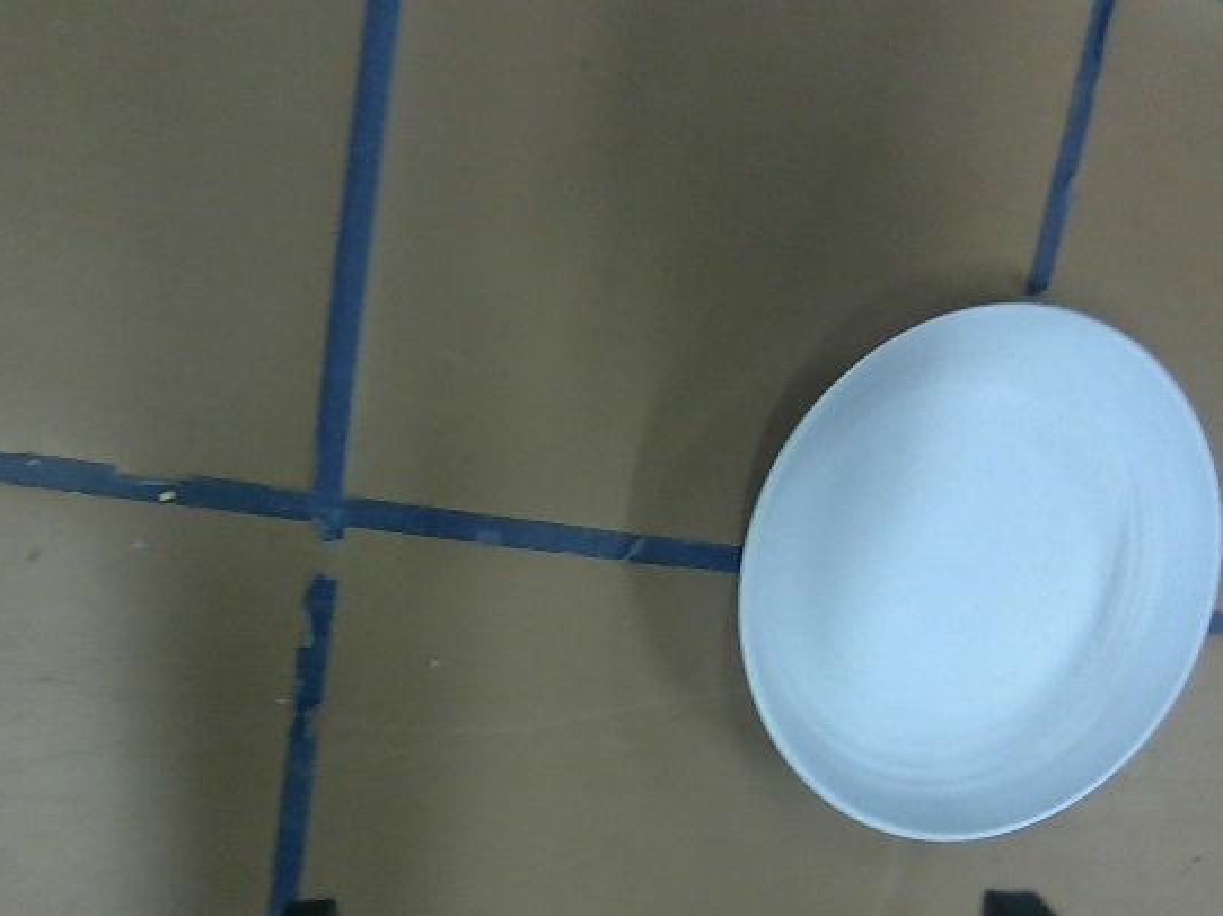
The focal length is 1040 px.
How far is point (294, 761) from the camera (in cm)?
37.0
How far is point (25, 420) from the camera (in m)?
0.33
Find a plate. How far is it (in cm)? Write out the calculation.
Pixel: (982, 565)
Edges: (791, 763), (1172, 381)
Size in the image = sqrt((1172 - 791)**2 + (763 - 381)**2) = 540 px
Physical size ~ 20.6 cm
Depth = focal length * physical size / size in the image = 1040 * 20.6 / 540 = 39.7 cm
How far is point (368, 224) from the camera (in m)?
0.34
